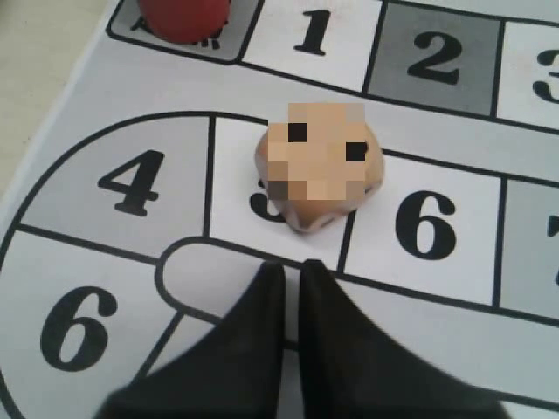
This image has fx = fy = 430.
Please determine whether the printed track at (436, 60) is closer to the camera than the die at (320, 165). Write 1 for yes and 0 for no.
0

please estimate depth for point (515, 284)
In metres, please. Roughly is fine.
0.13

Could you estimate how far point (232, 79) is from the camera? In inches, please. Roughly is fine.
6

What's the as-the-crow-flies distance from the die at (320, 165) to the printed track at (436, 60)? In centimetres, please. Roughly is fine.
8

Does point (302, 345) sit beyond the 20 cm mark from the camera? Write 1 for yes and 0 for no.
0

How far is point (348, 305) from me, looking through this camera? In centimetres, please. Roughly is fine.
9

